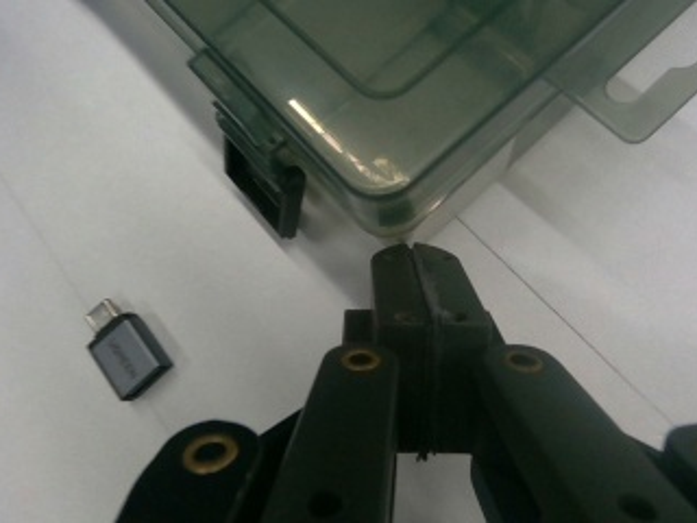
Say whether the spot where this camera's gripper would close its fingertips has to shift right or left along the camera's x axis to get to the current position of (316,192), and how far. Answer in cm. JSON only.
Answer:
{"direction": "left", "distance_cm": 2.2}

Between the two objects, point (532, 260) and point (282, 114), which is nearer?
point (282, 114)

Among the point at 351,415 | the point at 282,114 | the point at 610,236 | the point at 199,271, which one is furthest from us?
the point at 199,271

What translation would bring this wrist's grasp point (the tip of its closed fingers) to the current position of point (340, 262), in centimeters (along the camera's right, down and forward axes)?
(-1.5, -0.6, 1.4)

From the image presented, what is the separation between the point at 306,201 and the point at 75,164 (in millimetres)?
78

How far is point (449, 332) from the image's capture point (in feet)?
0.244

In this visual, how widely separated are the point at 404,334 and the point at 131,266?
9.6 centimetres

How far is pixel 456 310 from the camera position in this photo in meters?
0.078

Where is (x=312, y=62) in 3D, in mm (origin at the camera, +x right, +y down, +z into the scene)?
(-6, -36, 85)

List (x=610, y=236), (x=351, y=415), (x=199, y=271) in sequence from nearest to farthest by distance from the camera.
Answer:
(x=351, y=415), (x=610, y=236), (x=199, y=271)

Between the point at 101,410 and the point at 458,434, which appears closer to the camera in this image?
the point at 458,434

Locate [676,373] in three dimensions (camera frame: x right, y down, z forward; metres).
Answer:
(0.075, 0.026, 0.104)

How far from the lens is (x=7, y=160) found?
157 millimetres

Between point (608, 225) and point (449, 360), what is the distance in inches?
2.64

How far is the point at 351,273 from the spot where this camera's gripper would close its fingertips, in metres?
0.018

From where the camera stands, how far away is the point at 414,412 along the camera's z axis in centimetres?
7.7

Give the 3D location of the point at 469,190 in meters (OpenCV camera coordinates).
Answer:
(0.028, -0.016, 0.107)

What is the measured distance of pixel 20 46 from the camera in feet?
0.552

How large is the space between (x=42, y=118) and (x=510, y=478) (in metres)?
0.173

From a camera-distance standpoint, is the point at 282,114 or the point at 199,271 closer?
the point at 282,114

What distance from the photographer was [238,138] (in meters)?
0.108

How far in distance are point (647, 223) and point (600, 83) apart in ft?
0.146

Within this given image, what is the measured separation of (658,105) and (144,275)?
0.428 feet

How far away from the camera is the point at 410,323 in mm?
76

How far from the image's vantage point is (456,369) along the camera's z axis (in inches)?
2.96

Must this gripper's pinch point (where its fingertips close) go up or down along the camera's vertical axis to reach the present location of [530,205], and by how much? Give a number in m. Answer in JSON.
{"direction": "up", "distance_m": 0.021}

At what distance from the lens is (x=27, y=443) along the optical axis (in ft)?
0.433
